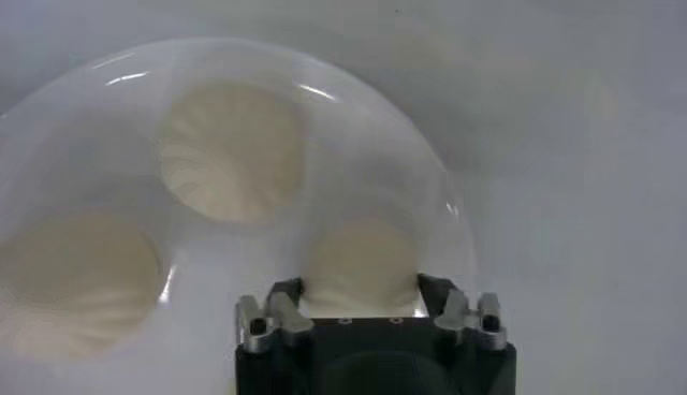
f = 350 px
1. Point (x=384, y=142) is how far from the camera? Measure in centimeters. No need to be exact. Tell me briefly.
The estimated depth of point (x=384, y=142) from the camera is 23 cm.
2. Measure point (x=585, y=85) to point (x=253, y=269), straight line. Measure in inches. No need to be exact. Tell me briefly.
The segment joining point (x=585, y=85) and point (x=253, y=269) has a length of 11 in.
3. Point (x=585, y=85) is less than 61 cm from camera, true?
Yes
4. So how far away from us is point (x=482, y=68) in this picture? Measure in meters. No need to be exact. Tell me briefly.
Looking through the camera, point (x=482, y=68) is about 0.26 m away.
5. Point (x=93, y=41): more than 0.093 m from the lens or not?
Yes
